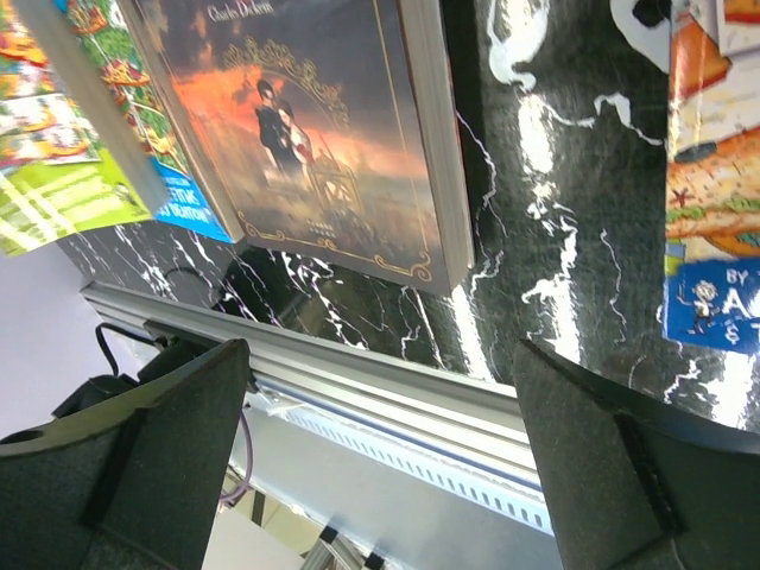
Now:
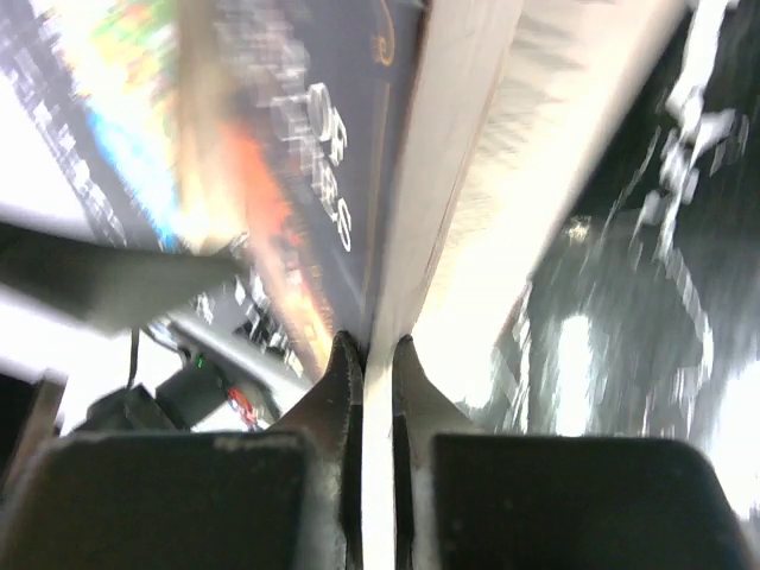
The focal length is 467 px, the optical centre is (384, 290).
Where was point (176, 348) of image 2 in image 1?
[153, 342]
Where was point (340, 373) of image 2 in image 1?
on the gripper
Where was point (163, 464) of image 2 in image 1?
on the gripper
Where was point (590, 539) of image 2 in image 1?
on the gripper
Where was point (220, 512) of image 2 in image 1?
on the gripper
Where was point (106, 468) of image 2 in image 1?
on the gripper
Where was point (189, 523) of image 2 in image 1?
on the gripper
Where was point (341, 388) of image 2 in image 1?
on the gripper
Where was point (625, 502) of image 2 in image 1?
on the gripper
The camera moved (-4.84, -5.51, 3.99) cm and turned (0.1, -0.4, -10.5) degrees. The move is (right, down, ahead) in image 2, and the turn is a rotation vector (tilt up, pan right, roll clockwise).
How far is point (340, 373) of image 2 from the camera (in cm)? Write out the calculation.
In image 1: it moves with the camera, so can't triangulate
Estimated depth ≈ 11.2 cm
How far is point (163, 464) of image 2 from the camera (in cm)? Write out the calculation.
In image 1: it moves with the camera, so can't triangulate
Estimated depth ≈ 3.3 cm
